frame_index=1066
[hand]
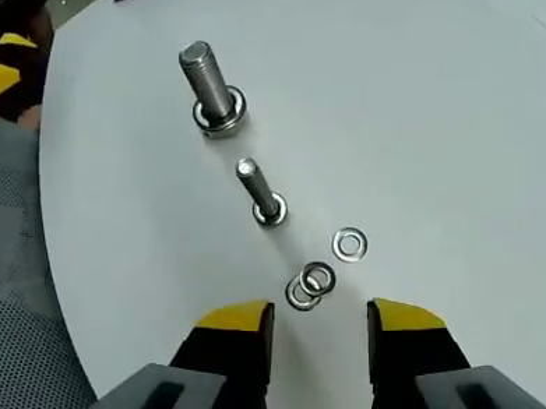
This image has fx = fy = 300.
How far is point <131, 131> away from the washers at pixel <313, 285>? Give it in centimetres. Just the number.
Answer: 18.0
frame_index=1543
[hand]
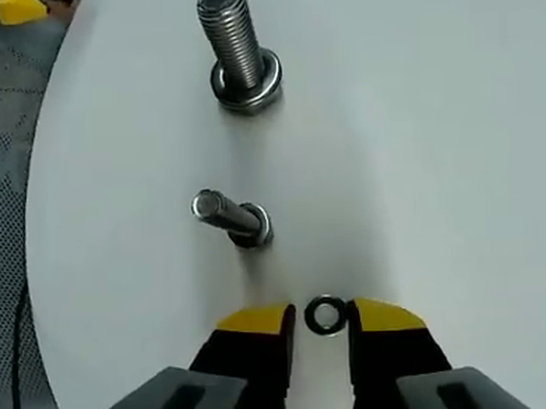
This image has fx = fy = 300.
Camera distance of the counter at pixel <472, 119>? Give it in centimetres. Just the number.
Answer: 13.1
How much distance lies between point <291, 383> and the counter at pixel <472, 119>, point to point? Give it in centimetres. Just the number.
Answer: 16.7
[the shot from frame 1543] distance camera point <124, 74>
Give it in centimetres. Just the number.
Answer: 17.3
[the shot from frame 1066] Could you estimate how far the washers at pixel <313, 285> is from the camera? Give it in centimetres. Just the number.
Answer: 15.5
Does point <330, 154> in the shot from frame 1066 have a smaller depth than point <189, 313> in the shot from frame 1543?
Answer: no
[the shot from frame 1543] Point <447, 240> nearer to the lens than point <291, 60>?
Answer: yes
